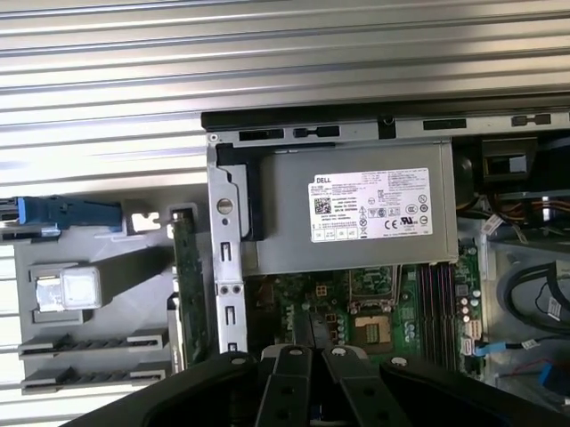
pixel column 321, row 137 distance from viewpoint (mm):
213
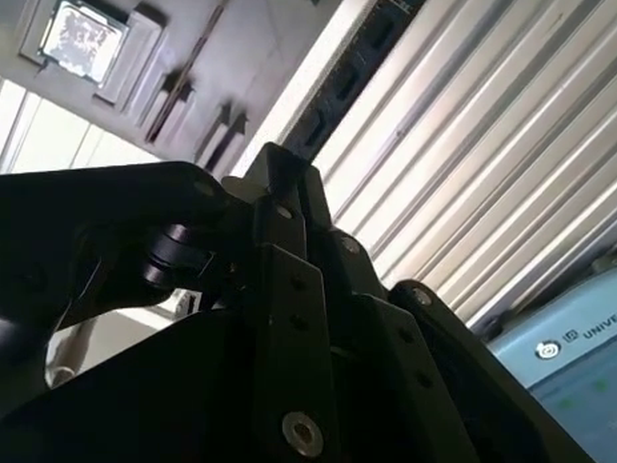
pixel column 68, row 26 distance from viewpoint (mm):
250
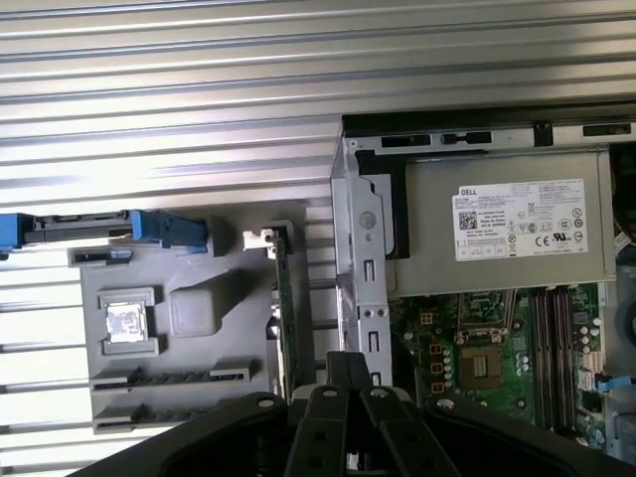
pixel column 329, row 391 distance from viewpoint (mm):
113
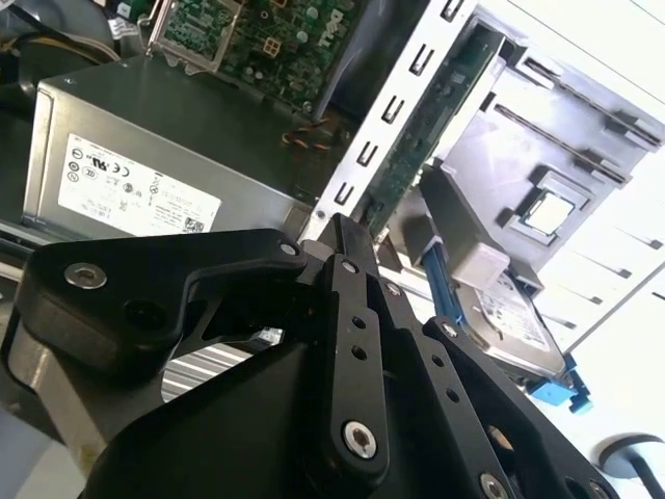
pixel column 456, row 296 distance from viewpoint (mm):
308
